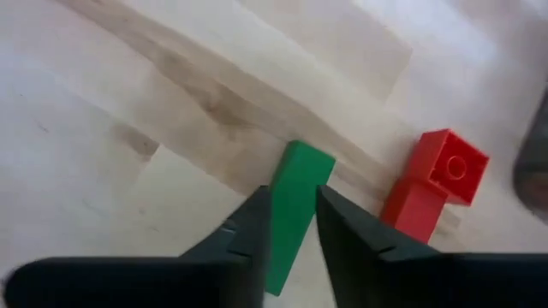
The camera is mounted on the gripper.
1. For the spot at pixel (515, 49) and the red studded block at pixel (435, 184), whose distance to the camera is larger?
the spot at pixel (515, 49)
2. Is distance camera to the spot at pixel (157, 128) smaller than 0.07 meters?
no
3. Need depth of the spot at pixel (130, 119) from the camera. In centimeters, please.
13.8 centimeters
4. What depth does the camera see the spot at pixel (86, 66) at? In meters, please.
0.136 meters
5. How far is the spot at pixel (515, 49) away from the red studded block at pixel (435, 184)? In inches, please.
5.1 inches
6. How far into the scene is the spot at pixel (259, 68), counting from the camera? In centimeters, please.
15.4 centimeters
